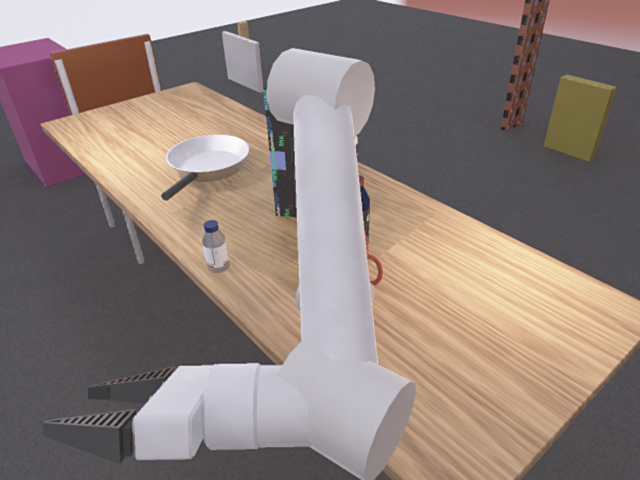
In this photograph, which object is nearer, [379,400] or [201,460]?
[379,400]

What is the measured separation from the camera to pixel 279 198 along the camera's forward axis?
125.4 cm

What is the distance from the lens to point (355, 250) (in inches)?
18.79

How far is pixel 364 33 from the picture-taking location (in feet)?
17.523

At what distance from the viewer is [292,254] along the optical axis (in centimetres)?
115.8

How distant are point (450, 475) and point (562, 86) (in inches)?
107.65

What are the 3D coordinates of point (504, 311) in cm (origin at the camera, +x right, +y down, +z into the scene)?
(35.9, 13.9, 99.2)

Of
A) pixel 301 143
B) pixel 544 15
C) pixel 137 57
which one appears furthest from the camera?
pixel 544 15

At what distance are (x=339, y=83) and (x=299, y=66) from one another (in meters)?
0.059

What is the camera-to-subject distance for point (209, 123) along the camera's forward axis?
69.84 inches

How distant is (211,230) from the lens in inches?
41.65

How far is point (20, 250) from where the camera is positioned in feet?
7.920

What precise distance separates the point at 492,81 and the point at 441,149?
1.331 m

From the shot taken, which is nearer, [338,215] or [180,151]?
[338,215]

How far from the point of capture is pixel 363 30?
5.439m

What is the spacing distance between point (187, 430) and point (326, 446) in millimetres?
109

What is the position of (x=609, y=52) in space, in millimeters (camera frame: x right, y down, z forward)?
(2596, -1681, 4573)
